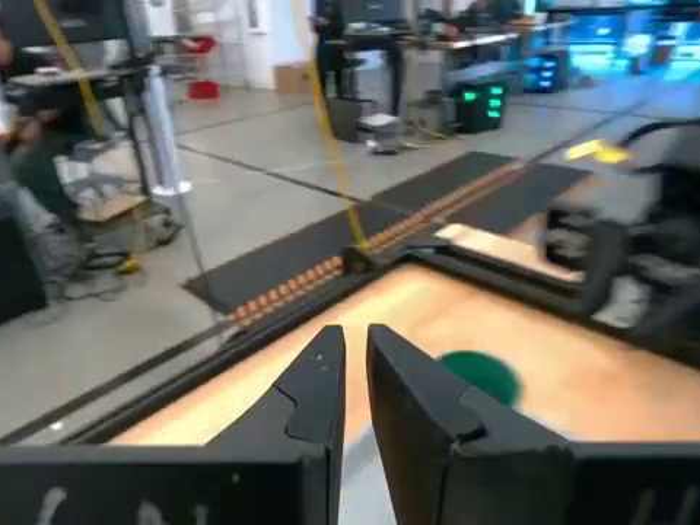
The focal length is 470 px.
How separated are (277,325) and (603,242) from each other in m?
0.411

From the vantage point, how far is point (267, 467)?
3.4cm

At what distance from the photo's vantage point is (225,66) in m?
6.200

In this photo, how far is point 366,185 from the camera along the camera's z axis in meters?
3.687

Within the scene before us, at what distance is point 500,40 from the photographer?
5206mm

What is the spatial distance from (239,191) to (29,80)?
5.950ft

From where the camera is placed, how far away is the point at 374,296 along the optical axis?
72.1 centimetres

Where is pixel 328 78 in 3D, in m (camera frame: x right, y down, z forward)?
(-0.223, -1.869, 4.795)

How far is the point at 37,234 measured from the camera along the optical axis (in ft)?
7.245

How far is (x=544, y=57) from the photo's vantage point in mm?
5673

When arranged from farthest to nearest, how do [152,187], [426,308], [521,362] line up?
[152,187] → [426,308] → [521,362]

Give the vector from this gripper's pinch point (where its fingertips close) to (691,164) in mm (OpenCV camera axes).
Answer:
(220, -85, 213)

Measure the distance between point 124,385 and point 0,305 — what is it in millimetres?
782

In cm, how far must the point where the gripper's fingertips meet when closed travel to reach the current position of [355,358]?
49.8

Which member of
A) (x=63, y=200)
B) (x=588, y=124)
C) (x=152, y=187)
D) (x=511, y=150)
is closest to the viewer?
(x=63, y=200)

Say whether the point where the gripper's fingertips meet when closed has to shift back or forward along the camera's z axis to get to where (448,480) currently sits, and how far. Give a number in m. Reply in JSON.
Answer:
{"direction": "back", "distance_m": 0.047}

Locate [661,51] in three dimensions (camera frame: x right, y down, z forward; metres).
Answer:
(3.343, -2.271, 5.313)

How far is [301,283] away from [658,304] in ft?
6.900

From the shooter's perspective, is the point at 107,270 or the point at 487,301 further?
the point at 107,270

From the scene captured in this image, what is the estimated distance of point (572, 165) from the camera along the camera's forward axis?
3.886 metres

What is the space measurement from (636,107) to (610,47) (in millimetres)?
817

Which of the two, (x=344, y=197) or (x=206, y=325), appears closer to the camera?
(x=206, y=325)

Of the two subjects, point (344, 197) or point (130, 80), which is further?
point (344, 197)

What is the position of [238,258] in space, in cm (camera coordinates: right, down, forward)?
(-63.9, -2.0, 265.6)

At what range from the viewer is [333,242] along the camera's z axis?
282.5 centimetres

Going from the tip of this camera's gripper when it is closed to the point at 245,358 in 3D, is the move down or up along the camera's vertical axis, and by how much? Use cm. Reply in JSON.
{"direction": "down", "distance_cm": 10.2}

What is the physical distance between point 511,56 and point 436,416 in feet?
20.948
